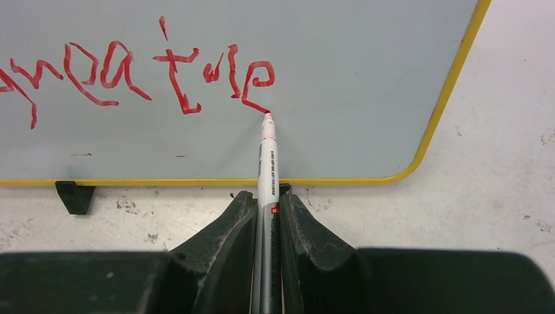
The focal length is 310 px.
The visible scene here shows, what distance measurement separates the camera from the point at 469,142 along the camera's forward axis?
0.933ft

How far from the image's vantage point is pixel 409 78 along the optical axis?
0.608 feet

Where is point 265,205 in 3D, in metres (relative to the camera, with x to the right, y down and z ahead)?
(-0.005, 0.021, 0.132)

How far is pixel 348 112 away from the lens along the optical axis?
0.656 ft

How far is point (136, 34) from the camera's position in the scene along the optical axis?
163mm

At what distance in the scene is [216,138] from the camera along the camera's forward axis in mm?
210

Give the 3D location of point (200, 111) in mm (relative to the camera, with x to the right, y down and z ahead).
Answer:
(-49, -29, 195)

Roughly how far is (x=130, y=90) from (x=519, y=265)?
0.644 ft

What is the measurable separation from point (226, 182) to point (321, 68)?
11.1 centimetres

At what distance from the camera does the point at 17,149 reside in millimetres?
210

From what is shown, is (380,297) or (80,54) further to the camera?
(80,54)

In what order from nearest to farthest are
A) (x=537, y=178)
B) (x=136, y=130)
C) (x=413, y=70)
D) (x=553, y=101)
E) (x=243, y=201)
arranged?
(x=243, y=201) < (x=413, y=70) < (x=136, y=130) < (x=537, y=178) < (x=553, y=101)

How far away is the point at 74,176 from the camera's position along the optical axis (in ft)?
0.744

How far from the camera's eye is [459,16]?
0.533 ft

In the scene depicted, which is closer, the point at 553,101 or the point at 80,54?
the point at 80,54

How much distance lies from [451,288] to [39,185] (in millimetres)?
284

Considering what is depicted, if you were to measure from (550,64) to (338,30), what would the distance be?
0.316 meters

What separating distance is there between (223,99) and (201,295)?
15.6 cm

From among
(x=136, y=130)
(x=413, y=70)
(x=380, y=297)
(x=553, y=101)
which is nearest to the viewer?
(x=380, y=297)

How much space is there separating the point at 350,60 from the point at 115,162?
175 mm

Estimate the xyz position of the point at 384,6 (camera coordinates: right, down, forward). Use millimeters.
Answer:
(54, -77, 158)

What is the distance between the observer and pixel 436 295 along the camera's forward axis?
2.9 centimetres

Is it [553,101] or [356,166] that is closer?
[356,166]
